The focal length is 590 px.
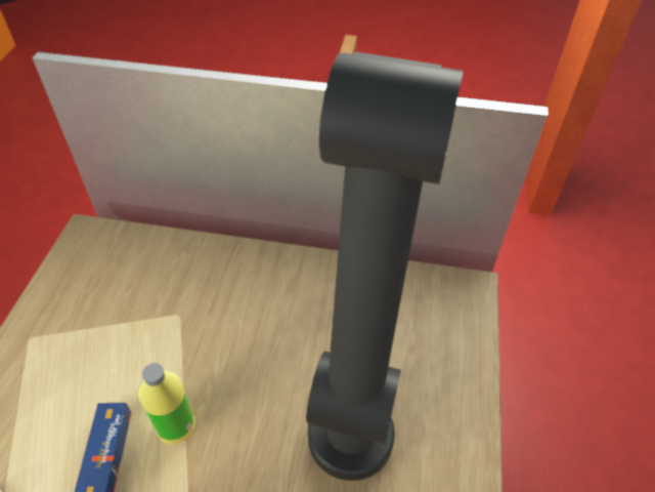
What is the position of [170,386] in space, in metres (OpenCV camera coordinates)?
(-0.227, 0.203, 0.847)

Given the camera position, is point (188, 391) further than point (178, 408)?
Yes

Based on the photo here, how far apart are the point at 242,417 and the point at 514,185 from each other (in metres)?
0.647

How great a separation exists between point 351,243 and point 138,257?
2.310ft

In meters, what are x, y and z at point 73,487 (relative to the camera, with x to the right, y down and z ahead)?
(-0.386, 0.366, 0.891)

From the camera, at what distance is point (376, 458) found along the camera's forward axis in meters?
0.889

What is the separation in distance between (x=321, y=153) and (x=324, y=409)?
1.295ft

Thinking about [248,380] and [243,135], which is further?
[243,135]

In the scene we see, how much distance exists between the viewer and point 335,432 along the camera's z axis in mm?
855

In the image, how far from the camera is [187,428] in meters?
0.928

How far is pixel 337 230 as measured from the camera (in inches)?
50.57

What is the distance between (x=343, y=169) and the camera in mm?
1151

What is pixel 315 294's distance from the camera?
113.4 centimetres

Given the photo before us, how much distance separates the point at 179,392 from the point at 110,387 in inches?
8.23

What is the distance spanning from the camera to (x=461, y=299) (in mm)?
1129

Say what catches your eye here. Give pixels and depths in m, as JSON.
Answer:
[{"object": "bottle", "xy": [166, 404], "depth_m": 0.846}]

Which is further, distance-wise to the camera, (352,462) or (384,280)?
(352,462)

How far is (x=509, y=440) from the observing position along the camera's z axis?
1629 millimetres
